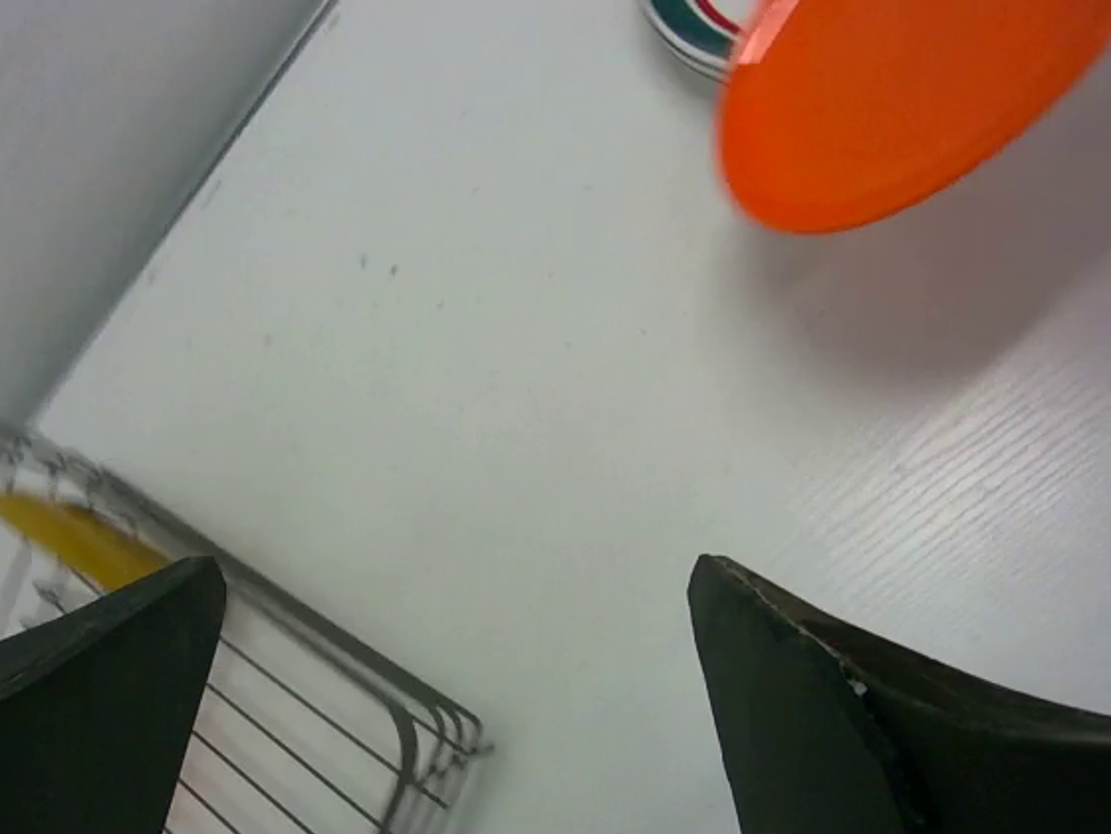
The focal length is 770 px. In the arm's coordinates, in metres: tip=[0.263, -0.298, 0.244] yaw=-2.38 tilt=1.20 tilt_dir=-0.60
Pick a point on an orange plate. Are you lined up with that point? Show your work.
Orange plate: pixel (893, 100)
Going straight down, the gripper lands at: (706, 627)
Gap right in the image: about 0.099 m
Gap up in the image: about 0.161 m
Image right, in the arm's axes = (cos(yaw), sin(yaw)) = (cos(-2.38), sin(-2.38)) = (-0.724, -0.690)
Image up, in the arm's axes = (-sin(yaw), cos(yaw)) = (0.690, -0.724)
Move = gap right * image right + gap up * image up = 0.099 * (-0.724, -0.690) + 0.161 * (0.690, -0.724) = (0.039, -0.185) m
Target = tip + move = (0.263, -0.298) + (0.039, -0.185) = (0.302, -0.483) m
Distance to move = sqrt(0.039^2 + (-0.185)^2) = 0.189 m
Lined up (within 0.02 m)? 0.189 >= 0.02, so no
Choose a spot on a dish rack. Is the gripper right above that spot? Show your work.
Dish rack: pixel (338, 735)
Going straight down, the gripper lands at: (706, 627)
Gap right in the image: about -0.210 m
Gap up in the image: about -0.052 m
Image right, in the arm's axes = (cos(yaw), sin(yaw)) = (cos(-2.38), sin(-2.38)) = (-0.724, -0.690)
Image up, in the arm's axes = (-sin(yaw), cos(yaw)) = (0.690, -0.724)
Move = gap right * image right + gap up * image up = -0.210 * (-0.724, -0.690) + (-0.052) * (0.690, -0.724) = (0.116, 0.183) m
Target = tip + move = (0.263, -0.298) + (0.116, 0.183) = (0.379, -0.115) m
Distance to move = sqrt(0.116^2 + 0.183^2) = 0.217 m
Lined up (within 0.02 m)? 0.217 >= 0.02, so no
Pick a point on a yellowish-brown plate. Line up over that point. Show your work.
Yellowish-brown plate: pixel (80, 537)
Going straight down, the gripper lands at: (706, 627)
Gap right in the image: about -0.290 m
Gap up in the image: about 0.051 m
Image right, in the arm's axes = (cos(yaw), sin(yaw)) = (cos(-2.38), sin(-2.38)) = (-0.724, -0.690)
Image up, in the arm's axes = (-sin(yaw), cos(yaw)) = (0.690, -0.724)
Move = gap right * image right + gap up * image up = -0.290 * (-0.724, -0.690) + 0.051 * (0.690, -0.724) = (0.245, 0.163) m
Target = tip + move = (0.263, -0.298) + (0.245, 0.163) = (0.508, -0.135) m
Distance to move = sqrt(0.245^2 + 0.163^2) = 0.294 m
Lined up before the move (within 0.02 m)? 0.294 >= 0.02, so no
